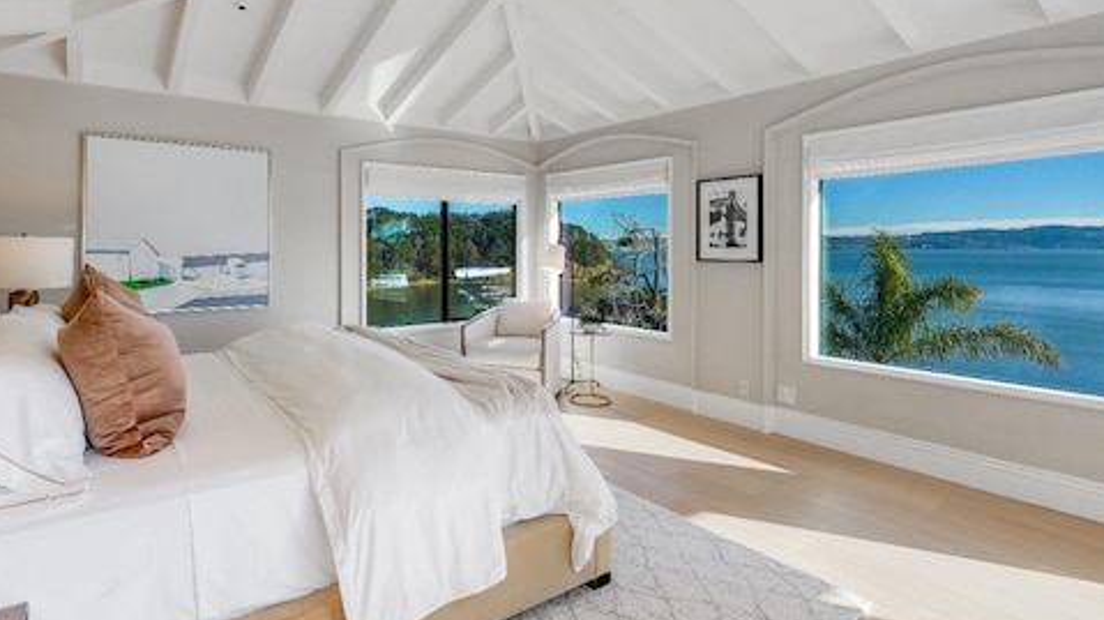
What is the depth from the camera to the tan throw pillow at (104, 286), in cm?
217.6
